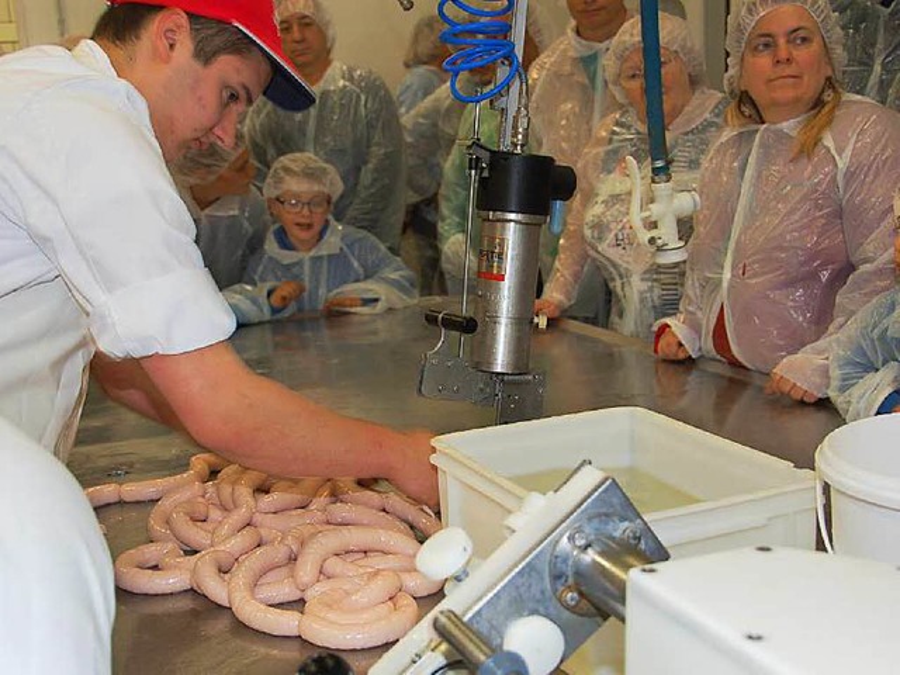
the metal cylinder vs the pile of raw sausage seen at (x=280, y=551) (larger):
The pile of raw sausage.
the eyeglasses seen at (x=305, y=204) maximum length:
0.14 metres.
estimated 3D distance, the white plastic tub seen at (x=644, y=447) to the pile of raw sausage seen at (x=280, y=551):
0.45 metres.
